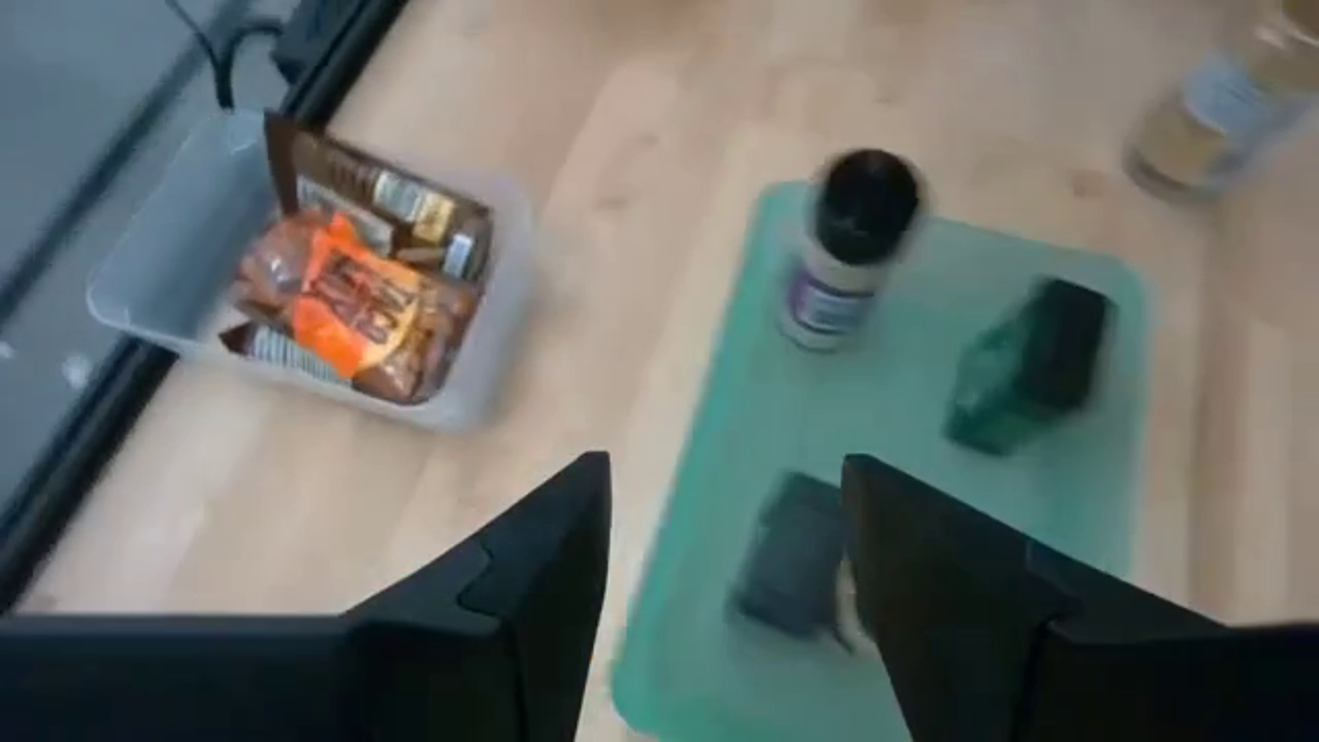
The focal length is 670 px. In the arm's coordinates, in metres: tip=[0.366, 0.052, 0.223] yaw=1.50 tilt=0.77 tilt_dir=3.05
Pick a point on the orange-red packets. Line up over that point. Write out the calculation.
Orange-red packets: at (339, 287)
Going straight down, the gripper lands at: (681, 613)
Gap right in the picture ≈ -0.176 m
Gap up in the picture ≈ 0.156 m
Picture right, in the arm's axes = (cos(yaw), sin(yaw)) = (cos(1.50), sin(1.50)) = (0.071, 0.997)
Picture up, in the arm's axes = (-sin(yaw), cos(yaw)) = (-0.997, 0.071)
Move = gap right · picture right + gap up · picture up = -0.176 · (0.071, 0.997) + 0.156 · (-0.997, 0.071) = (-0.168, -0.164) m
New position = tip + move = (0.366, 0.052) + (-0.168, -0.164) = (0.198, -0.112) m
Distance to move = √((-0.168)² + (-0.164)²) = 0.235 m
Lined up to begin with (within 0.02 m)? 0.235 ≥ 0.02, so no
